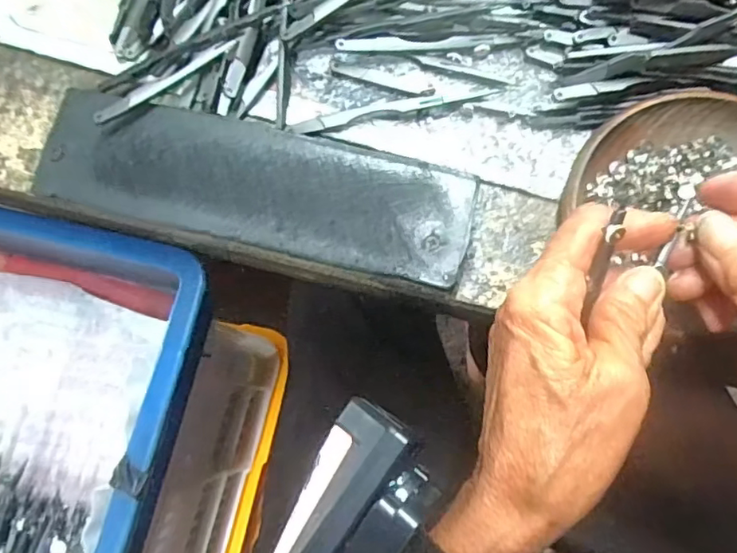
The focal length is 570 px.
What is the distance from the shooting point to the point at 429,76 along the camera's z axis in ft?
0.973

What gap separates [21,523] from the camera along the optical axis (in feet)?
1.078

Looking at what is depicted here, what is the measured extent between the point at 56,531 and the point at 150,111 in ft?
0.802

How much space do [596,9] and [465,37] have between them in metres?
0.062

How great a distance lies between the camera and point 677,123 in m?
0.269

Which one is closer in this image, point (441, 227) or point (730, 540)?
point (441, 227)

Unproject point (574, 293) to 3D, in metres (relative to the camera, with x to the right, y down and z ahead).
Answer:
(0.069, 0.006, 0.192)

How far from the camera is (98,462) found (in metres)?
0.371

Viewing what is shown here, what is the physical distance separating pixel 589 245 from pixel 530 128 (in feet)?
0.354

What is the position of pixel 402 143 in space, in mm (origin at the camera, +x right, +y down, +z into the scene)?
(17, -67, 288)

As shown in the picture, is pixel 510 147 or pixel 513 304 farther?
pixel 510 147

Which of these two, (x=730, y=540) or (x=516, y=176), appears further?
(x=730, y=540)

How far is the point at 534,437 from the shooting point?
0.183 metres

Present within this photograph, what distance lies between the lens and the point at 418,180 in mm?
272

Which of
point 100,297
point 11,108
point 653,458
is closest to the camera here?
point 11,108

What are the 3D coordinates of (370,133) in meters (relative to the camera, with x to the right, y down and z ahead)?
(0.001, -0.072, 0.289)

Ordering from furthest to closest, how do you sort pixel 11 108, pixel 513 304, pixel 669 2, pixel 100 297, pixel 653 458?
1. pixel 100 297
2. pixel 653 458
3. pixel 11 108
4. pixel 669 2
5. pixel 513 304

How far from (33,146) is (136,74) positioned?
0.065 meters

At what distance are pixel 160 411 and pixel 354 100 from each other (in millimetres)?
193

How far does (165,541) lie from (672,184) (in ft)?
1.423

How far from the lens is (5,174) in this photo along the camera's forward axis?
0.974 ft

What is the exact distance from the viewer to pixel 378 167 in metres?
0.275

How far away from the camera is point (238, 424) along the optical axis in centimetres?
55.9
